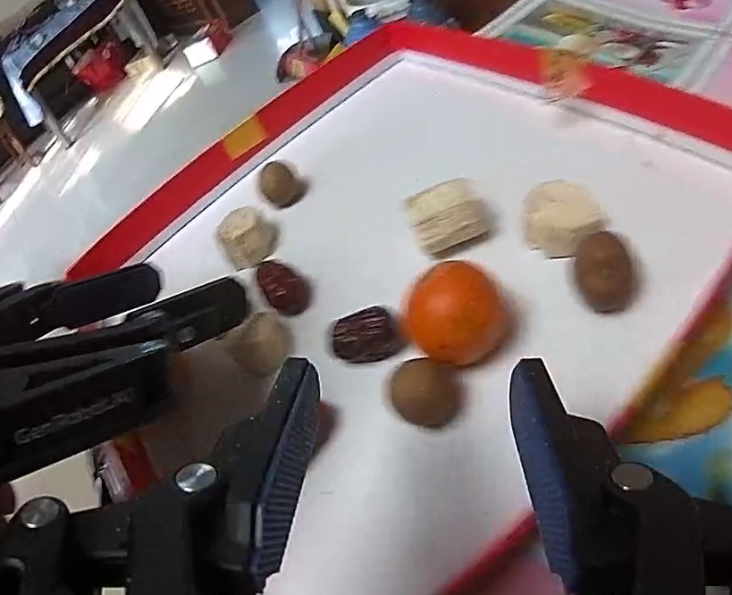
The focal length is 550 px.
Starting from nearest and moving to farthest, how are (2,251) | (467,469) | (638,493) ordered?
(638,493)
(467,469)
(2,251)

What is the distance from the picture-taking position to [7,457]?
0.108m

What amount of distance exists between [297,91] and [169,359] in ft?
0.742

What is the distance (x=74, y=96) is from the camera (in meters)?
3.528

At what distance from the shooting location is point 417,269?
221 millimetres

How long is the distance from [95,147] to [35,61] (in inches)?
29.92

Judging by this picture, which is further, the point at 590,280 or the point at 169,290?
the point at 169,290

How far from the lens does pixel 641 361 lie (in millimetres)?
162

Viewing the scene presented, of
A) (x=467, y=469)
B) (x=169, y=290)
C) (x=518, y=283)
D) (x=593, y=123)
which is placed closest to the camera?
(x=467, y=469)

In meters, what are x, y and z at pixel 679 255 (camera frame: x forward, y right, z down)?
(0.180, 0.115, -0.013)

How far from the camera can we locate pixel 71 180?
2.682 m

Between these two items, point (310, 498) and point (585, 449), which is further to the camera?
point (310, 498)

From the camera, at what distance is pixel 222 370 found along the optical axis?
0.226 meters

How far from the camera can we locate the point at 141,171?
2335 mm

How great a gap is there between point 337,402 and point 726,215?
16.6 centimetres

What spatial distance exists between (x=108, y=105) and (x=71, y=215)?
1328 millimetres

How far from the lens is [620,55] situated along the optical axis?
0.931 ft

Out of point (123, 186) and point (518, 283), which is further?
point (123, 186)

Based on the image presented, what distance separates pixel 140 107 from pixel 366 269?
321.8 centimetres

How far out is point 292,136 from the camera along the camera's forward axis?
0.327 metres

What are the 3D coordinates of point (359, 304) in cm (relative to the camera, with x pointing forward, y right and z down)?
(22.1, -0.3, 0.3)

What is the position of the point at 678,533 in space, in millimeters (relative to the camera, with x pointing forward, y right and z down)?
(63, 42, 35)

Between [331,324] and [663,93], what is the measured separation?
17.2 centimetres
